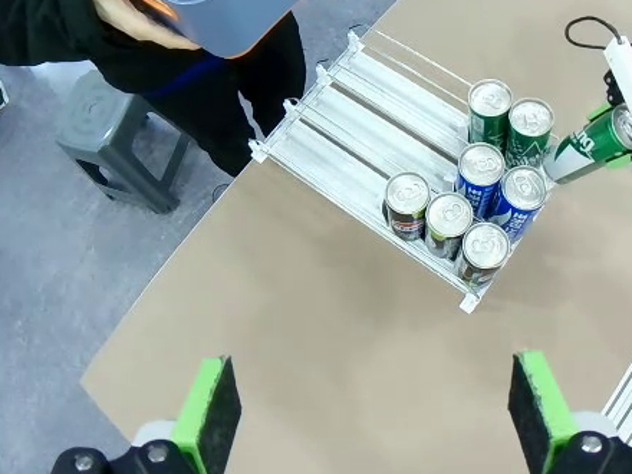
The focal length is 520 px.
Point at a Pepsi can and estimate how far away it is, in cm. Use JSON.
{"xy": [519, 200], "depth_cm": 54.0}
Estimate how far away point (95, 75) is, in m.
1.406
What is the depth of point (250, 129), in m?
1.150
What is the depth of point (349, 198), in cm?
69.9
